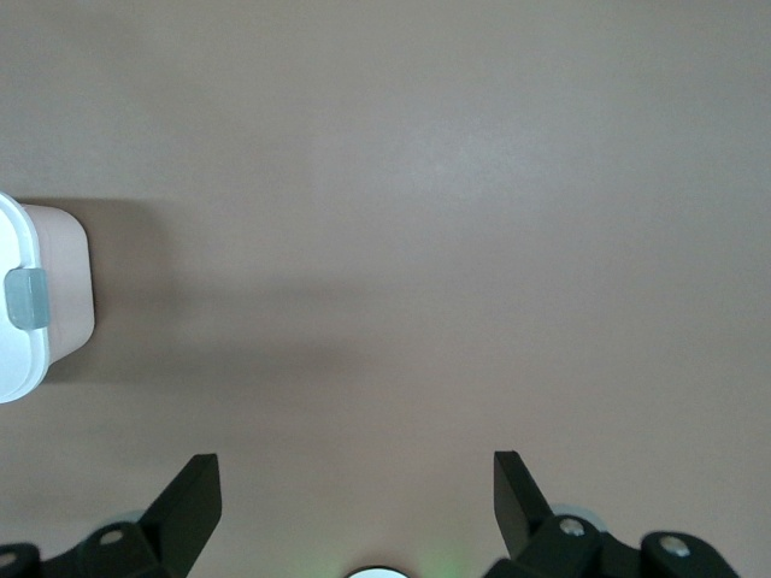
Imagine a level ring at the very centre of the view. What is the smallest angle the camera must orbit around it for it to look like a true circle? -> 9°
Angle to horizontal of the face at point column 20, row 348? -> 2°
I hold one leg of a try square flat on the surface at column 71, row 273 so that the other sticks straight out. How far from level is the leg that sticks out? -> 10°
